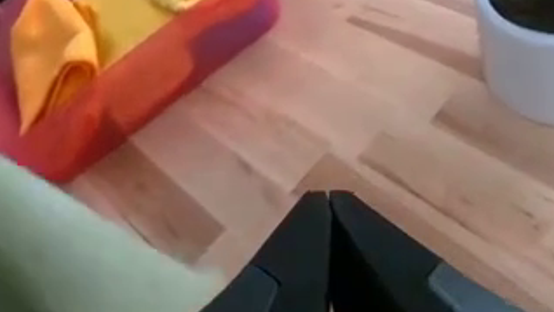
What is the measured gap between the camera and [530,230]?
305 millimetres

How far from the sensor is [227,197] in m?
0.388

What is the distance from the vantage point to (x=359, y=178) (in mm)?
359

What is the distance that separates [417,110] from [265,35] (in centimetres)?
15.2

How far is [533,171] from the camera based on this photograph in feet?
1.052

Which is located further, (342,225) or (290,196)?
(290,196)

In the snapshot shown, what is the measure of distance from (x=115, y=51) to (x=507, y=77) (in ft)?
1.000

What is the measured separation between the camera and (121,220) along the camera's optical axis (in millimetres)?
412

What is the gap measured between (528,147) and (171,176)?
0.242 metres

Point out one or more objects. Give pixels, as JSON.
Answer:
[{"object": "orange towel", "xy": [54, 51]}]

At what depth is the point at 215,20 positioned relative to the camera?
0.423 meters

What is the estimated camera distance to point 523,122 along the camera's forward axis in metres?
0.339

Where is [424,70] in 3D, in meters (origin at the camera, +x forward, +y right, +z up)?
(0.384, 0.101, 0.059)

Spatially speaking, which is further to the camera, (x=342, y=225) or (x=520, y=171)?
(x=520, y=171)

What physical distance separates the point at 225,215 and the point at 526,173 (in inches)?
7.44

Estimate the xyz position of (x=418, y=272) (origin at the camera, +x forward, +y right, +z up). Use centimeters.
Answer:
(7.3, 1.8, -1.5)

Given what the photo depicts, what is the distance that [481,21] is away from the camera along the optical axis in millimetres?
311

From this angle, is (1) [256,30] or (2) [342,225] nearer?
(2) [342,225]
